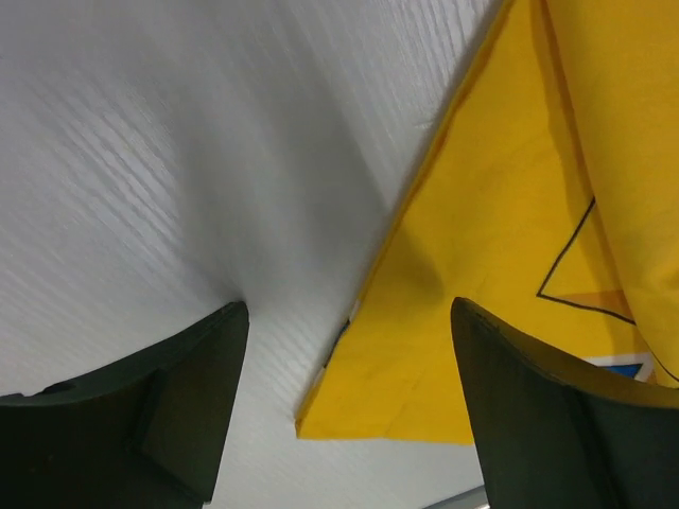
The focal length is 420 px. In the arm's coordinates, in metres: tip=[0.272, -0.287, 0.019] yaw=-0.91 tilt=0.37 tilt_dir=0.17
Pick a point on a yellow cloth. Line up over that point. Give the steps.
Yellow cloth: at (562, 119)
Where the gripper would land: (346, 303)
Offset right in the image: about 0.065 m
Offset up in the image: about 0.064 m
Image right, in the arm's axes = (cos(yaw), sin(yaw)) = (cos(-0.91), sin(-0.91)) = (0.614, -0.790)
Image up, in the arm's axes = (-sin(yaw), cos(yaw)) = (0.790, 0.614)
Move = offset right * image right + offset up * image up = 0.065 * (0.614, -0.790) + 0.064 * (0.790, 0.614) = (0.090, -0.012) m
Goal = tip + move = (0.272, -0.287) + (0.090, -0.012) = (0.362, -0.299) m
Distance to move = sqrt(0.090^2 + (-0.012)^2) = 0.091 m
Lined up already (within 0.02 m)? 0.091 >= 0.02, so no
